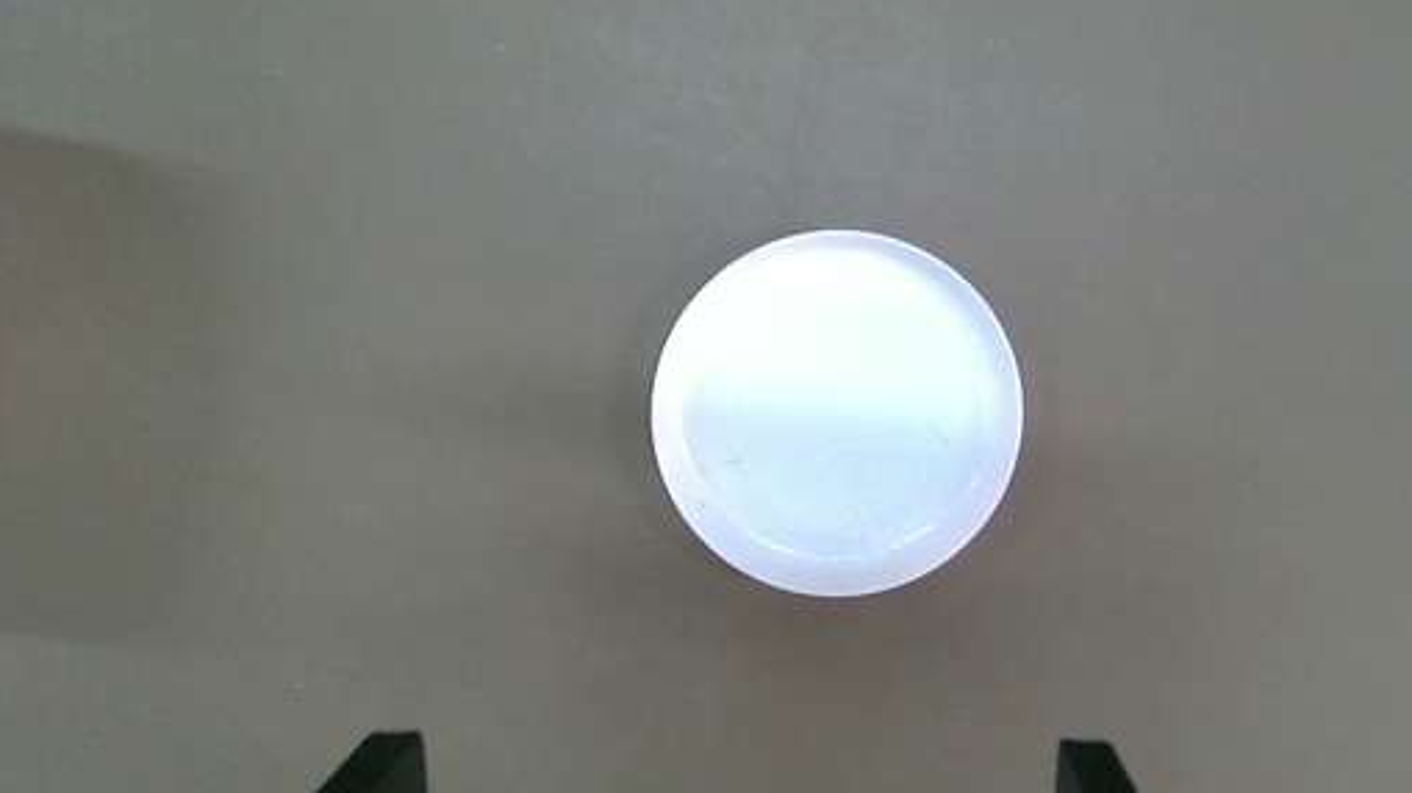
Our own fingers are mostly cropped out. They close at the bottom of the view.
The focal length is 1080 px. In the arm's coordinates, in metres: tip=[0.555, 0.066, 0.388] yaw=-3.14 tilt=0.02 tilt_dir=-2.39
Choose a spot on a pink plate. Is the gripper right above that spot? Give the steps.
Pink plate: at (839, 411)
Going straight down, the gripper lands at: (785, 414)
Error right in the picture ~ 0.028 m
Error up in the picture ~ 0.001 m
Picture right, in the arm's axes = (cos(yaw), sin(yaw)) = (cos(-3.14), sin(-3.14)) = (-1.000, -0.002)
Picture up, in the arm's axes = (-sin(yaw), cos(yaw)) = (0.002, -1.000)
Move = error right * picture right + error up * picture up = 0.028 * (-1.000, -0.002) + 0.001 * (0.002, -1.000) = (-0.028, -0.001) m
Target = tip + move = (0.555, 0.066) + (-0.028, -0.001) = (0.527, 0.065) m
Distance to move = sqrt((-0.028)**2 + (-0.001)**2) = 0.028 m
Lined up (within 0.02 m)? 0.028 >= 0.02, so no
